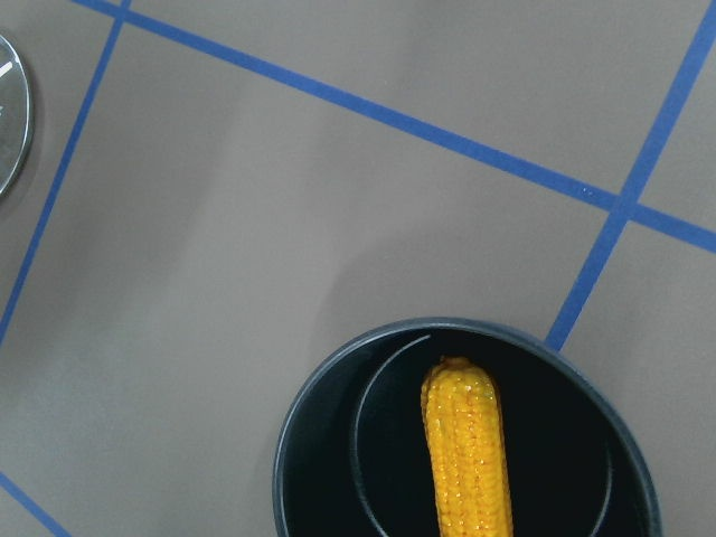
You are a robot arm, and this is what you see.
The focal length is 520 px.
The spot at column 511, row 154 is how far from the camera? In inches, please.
12.1in from the camera.

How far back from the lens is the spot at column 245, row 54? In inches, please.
14.7in or so.

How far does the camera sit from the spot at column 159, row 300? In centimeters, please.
39.3cm.

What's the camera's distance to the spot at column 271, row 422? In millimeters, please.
About 357mm from the camera.

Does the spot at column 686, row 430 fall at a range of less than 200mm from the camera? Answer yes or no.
no

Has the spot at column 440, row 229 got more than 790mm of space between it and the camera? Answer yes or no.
no

